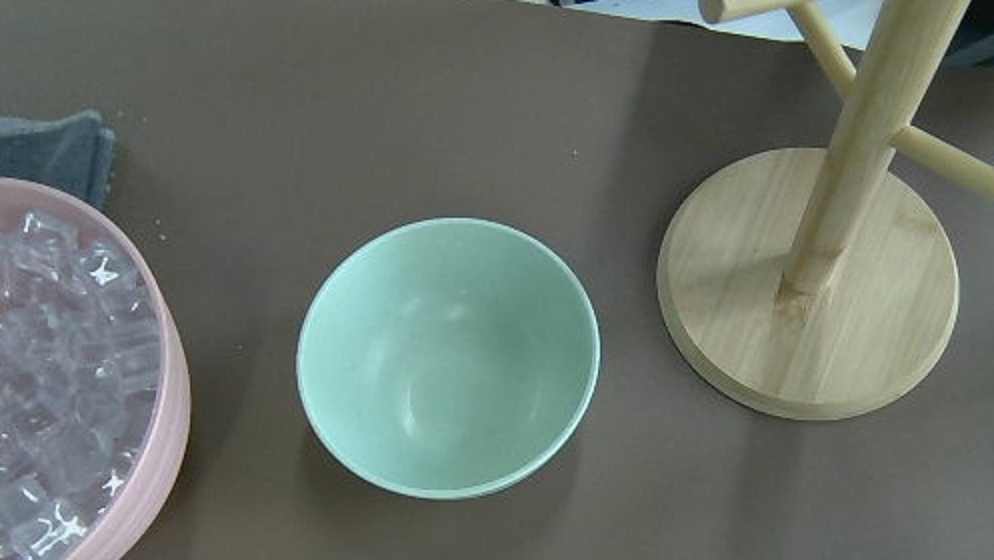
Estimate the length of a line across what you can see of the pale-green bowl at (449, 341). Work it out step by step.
True size ≈ 13.3 cm
Opposite edges: (297, 358), (599, 358)
Apparent size = 599 - 297 = 302 px
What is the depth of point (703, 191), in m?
0.48
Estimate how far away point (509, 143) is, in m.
0.51
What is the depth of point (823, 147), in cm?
50.2
